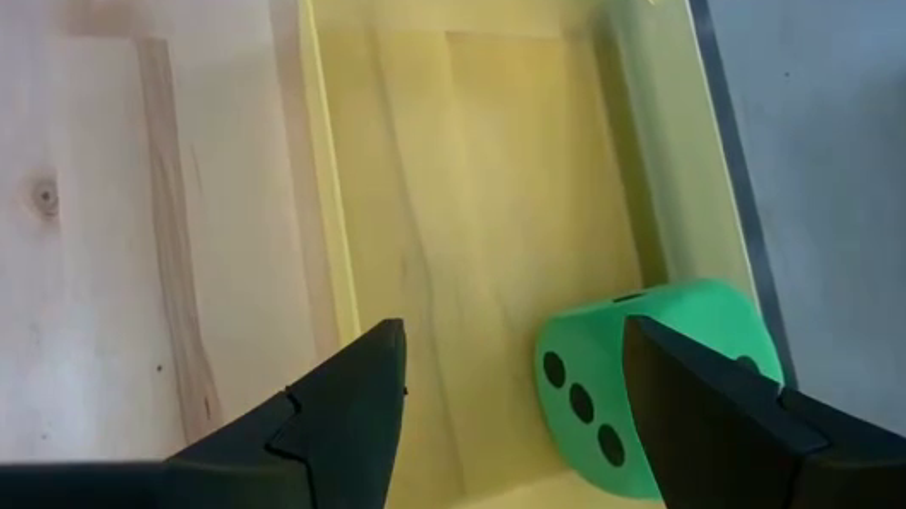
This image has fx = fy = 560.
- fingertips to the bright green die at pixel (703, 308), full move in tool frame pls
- Right 81 mm, then down 43 mm, then forward 107 mm
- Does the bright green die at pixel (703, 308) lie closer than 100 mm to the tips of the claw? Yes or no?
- No
